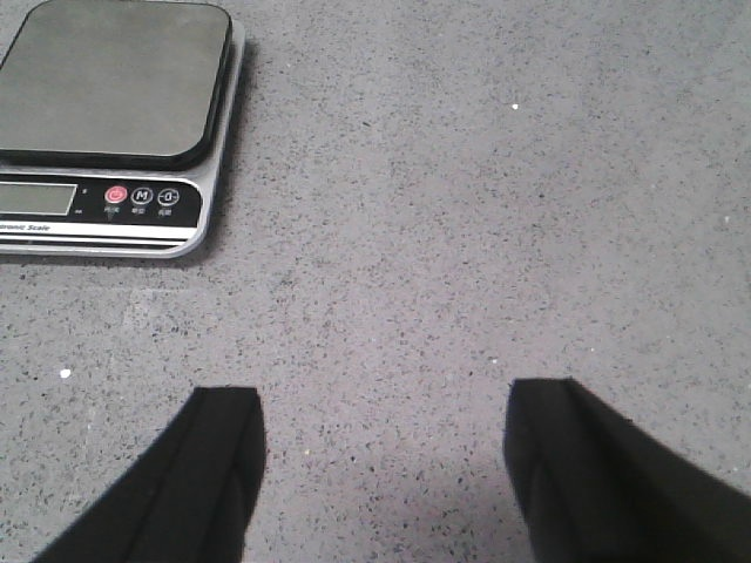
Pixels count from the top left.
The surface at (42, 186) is twenty-two millimetres above the countertop.
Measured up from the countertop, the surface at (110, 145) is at thirty-five millimetres.
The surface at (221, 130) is twenty-two millimetres above the countertop.
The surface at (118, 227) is twenty-one millimetres above the countertop.
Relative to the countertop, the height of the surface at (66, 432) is zero millimetres.
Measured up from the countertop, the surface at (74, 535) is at two hundred ten millimetres.
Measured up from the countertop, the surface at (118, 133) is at thirty-six millimetres.
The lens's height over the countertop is two hundred eighty-six millimetres.
